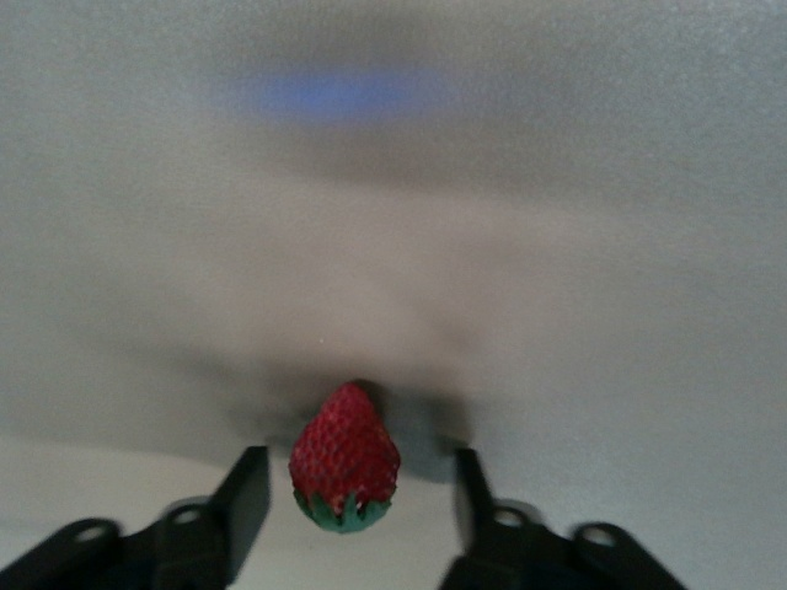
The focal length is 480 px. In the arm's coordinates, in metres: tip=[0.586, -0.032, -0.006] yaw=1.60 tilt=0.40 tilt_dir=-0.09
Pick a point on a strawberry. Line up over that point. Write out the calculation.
Strawberry: at (346, 455)
Going straight down, the gripper lands at: (365, 470)
Error right in the picture ≈ -0.002 m
Error up in the picture ≈ 0.033 m
Picture right, in the arm's axes = (cos(yaw), sin(yaw)) = (cos(1.60), sin(1.60)) = (-0.029, 1.000)
Picture up, in the arm's axes = (-sin(yaw), cos(yaw)) = (-1.000, -0.029)
Move = error right × picture right + error up × picture up = -0.002 × (-0.029, 1.000) + 0.033 × (-1.000, -0.029) = (-0.033, -0.003) m
Target = tip + move = (0.586, -0.032) + (-0.033, -0.003) = (0.553, -0.035) m
Distance to move = √((-0.033)² + (-0.003)²) = 0.033 m
Already lined up (within 0.02 m)? 0.033 ≥ 0.02, so no
